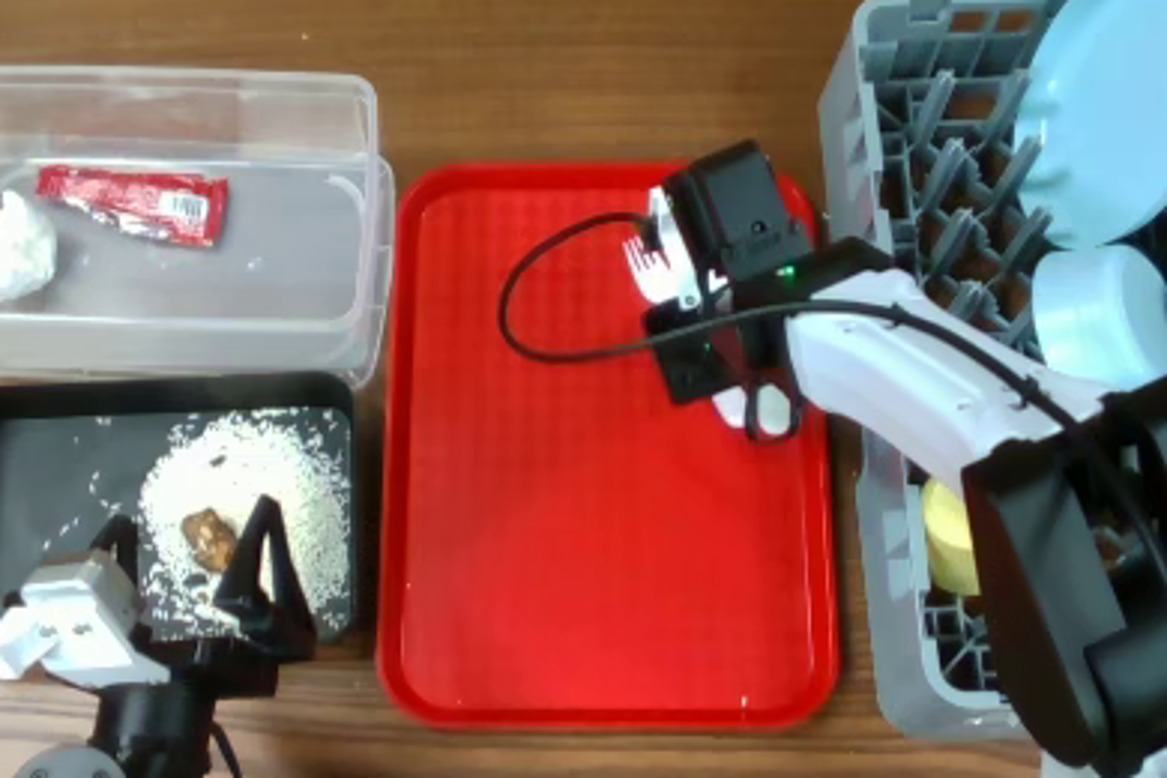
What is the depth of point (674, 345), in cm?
85.8
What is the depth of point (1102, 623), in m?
0.50
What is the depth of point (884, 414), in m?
0.62
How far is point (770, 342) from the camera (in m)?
0.70
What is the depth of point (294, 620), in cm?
71.0
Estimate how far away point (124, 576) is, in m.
0.77
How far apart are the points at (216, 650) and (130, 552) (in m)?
0.13
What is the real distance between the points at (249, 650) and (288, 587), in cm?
3.8
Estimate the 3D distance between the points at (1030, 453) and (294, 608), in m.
0.39
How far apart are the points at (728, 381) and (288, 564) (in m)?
0.30
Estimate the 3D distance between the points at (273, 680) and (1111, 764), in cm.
41.2
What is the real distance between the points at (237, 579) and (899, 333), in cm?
34.2
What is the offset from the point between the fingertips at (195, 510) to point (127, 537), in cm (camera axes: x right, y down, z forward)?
-4.3, 1.6, 1.7
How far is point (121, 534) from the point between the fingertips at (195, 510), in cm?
4.9
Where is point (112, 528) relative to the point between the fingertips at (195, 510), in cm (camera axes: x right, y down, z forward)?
-4.8, 1.0, 0.6
